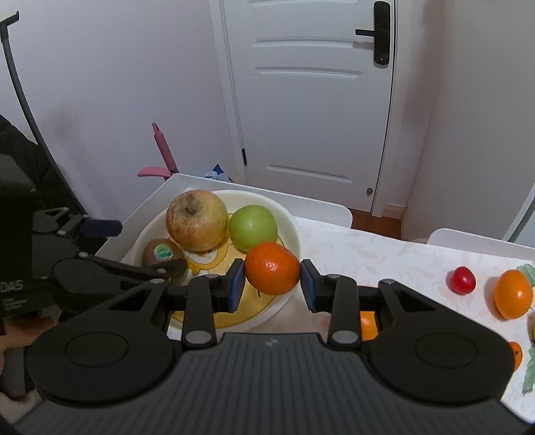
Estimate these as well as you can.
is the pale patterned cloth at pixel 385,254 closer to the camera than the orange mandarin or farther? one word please Farther.
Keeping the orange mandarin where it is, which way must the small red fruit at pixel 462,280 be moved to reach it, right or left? Left.
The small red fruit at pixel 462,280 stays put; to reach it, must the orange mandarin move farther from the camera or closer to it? Farther.
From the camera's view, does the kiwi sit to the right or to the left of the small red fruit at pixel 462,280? Left.
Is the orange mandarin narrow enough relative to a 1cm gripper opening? No.
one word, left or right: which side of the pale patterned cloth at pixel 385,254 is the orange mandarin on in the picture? Left.
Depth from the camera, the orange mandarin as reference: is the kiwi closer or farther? Farther.
